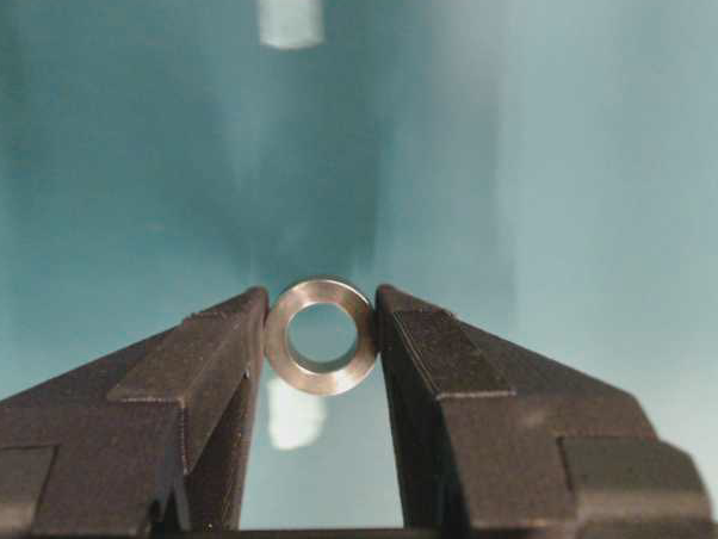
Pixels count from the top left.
The camera's distance to the point at (x=175, y=166) comes out to 16.0 cm.
The distance between the lens and the washer at pixel (x=321, y=335) is 17.0 cm.
The scene depth at the point at (x=508, y=310) is 16.7 cm.
Looking through the camera, the point at (x=266, y=215) is about 16.2 cm away.
In camera coordinates, the point at (x=136, y=313) has a depth of 16.3 cm.
